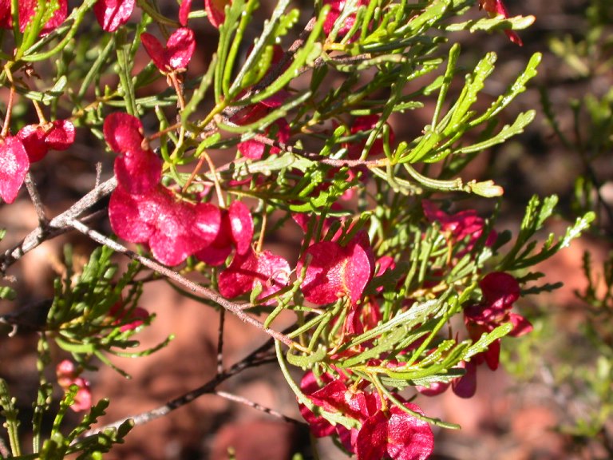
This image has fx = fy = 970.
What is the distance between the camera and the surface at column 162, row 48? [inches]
I'd estimate 13 inches.

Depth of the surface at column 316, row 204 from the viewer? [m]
The surface at column 316, row 204 sits about 0.34 meters away.

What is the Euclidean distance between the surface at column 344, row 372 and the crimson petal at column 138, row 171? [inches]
They're about 4 inches apart.

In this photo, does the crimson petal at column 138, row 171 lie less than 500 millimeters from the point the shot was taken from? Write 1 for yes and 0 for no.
1

